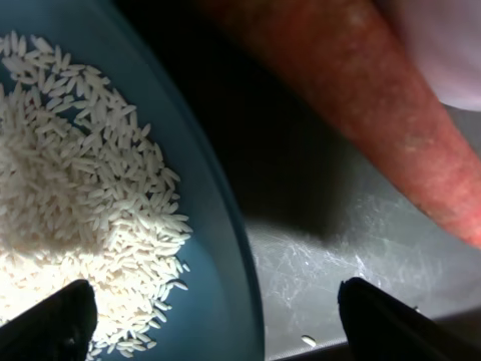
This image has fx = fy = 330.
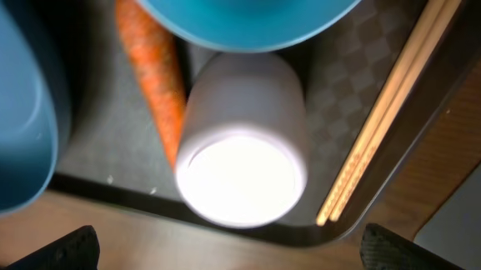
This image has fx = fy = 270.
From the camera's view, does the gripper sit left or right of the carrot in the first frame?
Left
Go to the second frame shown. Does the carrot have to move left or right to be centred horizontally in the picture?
Right
